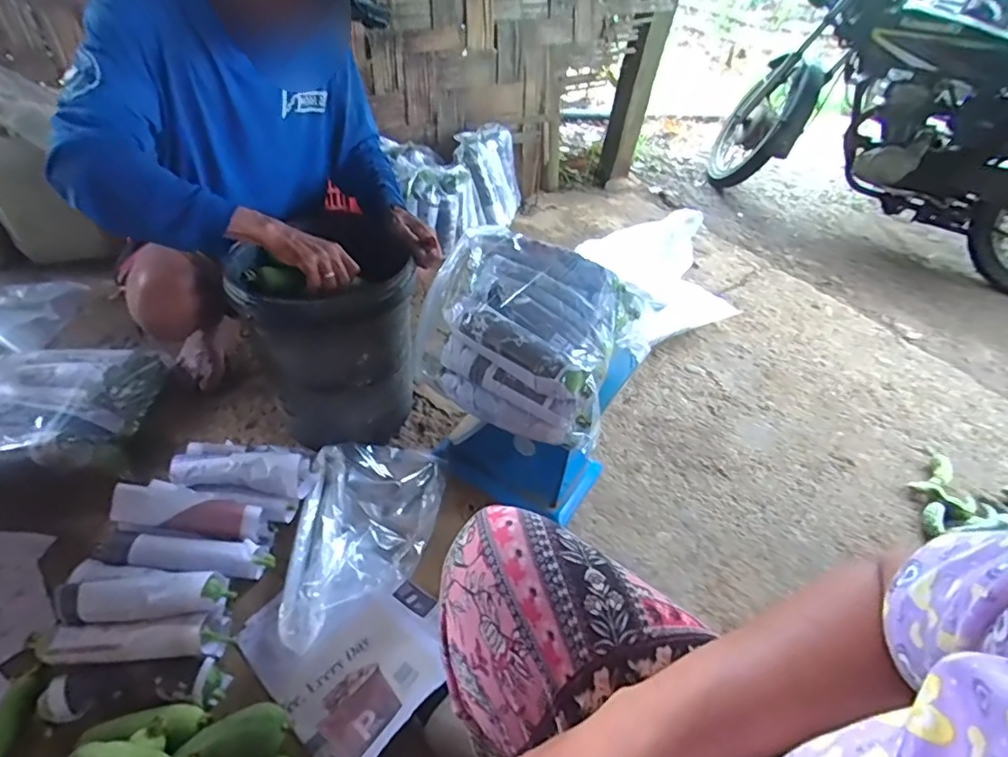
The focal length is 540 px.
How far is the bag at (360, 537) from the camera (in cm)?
89.8
